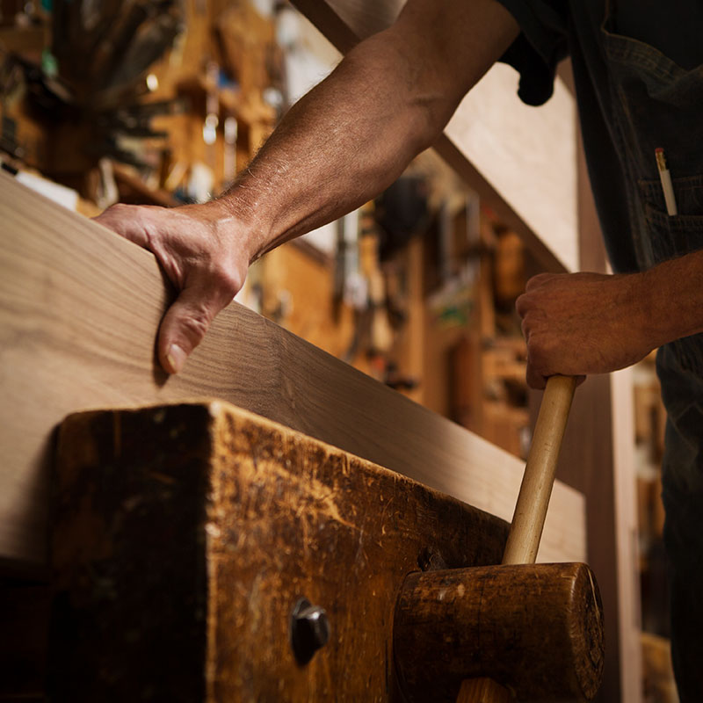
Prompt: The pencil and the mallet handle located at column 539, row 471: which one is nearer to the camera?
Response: the mallet handle

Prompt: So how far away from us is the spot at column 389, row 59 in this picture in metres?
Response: 1.41 m

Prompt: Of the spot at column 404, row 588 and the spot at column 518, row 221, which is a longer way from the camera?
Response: the spot at column 518, row 221

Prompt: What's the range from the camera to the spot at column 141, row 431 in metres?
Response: 0.90 m

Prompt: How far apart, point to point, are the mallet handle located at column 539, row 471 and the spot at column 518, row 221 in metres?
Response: 0.65 m

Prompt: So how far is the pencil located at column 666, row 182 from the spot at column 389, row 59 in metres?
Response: 0.33 m

